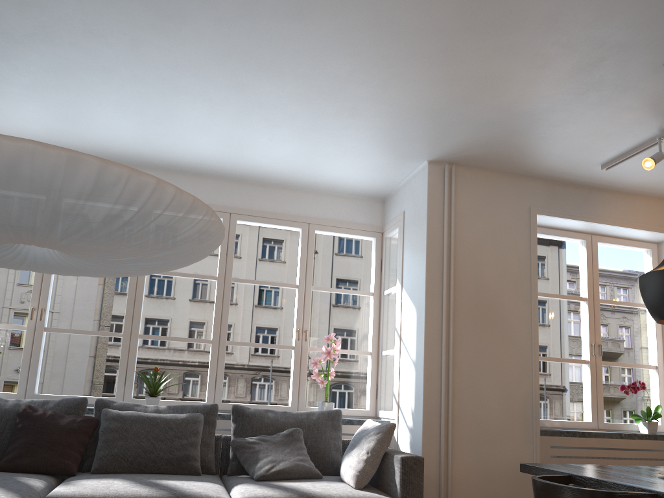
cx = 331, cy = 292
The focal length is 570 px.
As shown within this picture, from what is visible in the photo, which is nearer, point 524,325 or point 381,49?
point 381,49

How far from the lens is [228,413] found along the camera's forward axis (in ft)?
14.6

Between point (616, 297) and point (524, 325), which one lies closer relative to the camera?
point (524, 325)

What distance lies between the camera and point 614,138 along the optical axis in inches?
153

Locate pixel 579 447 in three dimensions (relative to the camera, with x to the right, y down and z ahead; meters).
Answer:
(1.95, 1.22, 4.51)

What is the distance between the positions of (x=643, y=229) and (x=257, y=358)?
5418 centimetres

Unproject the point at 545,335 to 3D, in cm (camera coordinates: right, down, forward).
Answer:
(1855, 378, 4994)

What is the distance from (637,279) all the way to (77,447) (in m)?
61.2

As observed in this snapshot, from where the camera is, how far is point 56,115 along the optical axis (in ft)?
13.0

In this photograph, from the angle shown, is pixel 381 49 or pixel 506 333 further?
pixel 506 333

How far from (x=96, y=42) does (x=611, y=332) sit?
59.1m

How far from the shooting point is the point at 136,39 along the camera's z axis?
3.06 metres

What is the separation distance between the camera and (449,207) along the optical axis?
4386 mm

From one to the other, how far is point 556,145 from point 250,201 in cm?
248

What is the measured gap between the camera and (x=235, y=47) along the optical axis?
3.09m

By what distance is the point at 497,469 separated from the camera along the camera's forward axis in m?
4.13

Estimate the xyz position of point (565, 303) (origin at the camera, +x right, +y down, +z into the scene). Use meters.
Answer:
(20.47, 1.02, 50.36)

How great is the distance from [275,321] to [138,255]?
5637 cm

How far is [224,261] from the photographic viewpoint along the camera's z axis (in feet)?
15.8

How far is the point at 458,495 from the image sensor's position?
402cm

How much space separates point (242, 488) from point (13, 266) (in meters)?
1.74

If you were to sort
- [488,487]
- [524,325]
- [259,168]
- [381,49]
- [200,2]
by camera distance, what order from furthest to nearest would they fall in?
[259,168] → [524,325] → [488,487] → [381,49] → [200,2]

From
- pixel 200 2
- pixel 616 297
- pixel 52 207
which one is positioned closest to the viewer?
pixel 52 207
